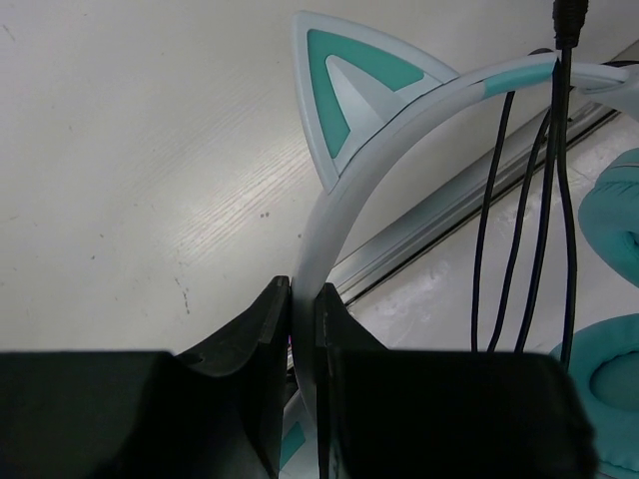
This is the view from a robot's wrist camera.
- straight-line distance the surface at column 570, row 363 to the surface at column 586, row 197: 0.074 m.
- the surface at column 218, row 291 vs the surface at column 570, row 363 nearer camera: The surface at column 570, row 363.
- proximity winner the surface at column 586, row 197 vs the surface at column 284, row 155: The surface at column 586, row 197.
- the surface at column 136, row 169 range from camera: 0.389 m.
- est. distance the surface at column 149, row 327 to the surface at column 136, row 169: 0.168 m.
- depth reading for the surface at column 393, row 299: 0.395 m.
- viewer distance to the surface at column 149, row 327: 0.419 m.
